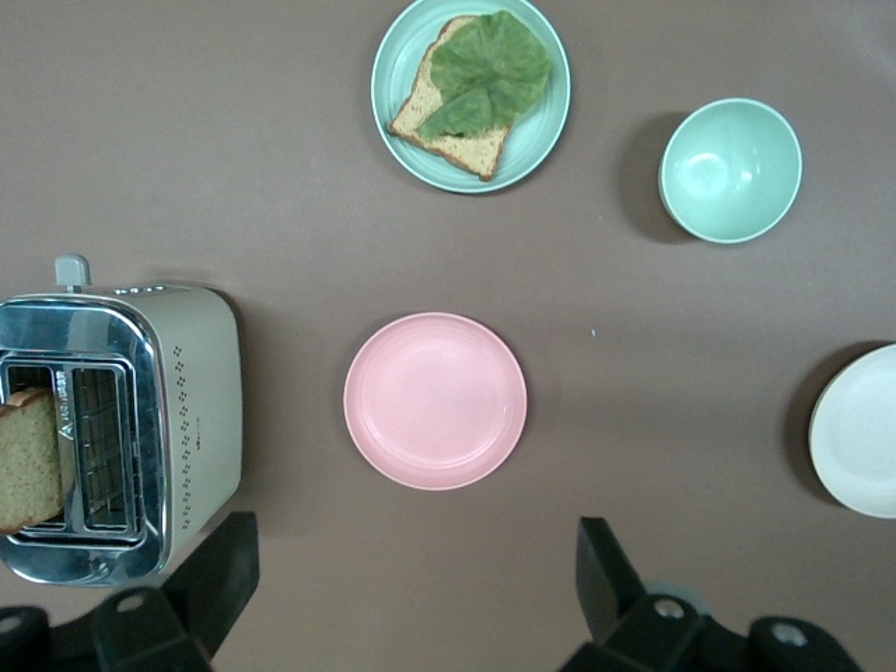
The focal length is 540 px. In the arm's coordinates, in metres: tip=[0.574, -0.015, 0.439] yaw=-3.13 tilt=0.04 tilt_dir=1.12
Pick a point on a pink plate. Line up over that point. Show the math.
Pink plate: at (434, 384)
Spot straight below the gripper: (449, 350)
Error right in the image ≈ -0.018 m
Error up in the image ≈ -0.038 m
Image right, in the arm's axes = (cos(yaw), sin(yaw)) = (cos(-3.13), sin(-3.13)) = (-1.000, -0.012)
Image up, in the arm's axes = (-sin(yaw), cos(yaw)) = (0.012, -1.000)
Move = error right × image right + error up × image up = -0.018 × (-1.000, -0.012) + (-0.038) × (0.012, -1.000) = (0.018, 0.038) m
Target = tip + move = (0.574, -0.015) + (0.018, 0.038) = (0.592, 0.023) m
Length of the move = √(0.018² + 0.038²) = 0.042 m
Lined up before the move (within 0.02 m)? 0.042 ≥ 0.02, so no
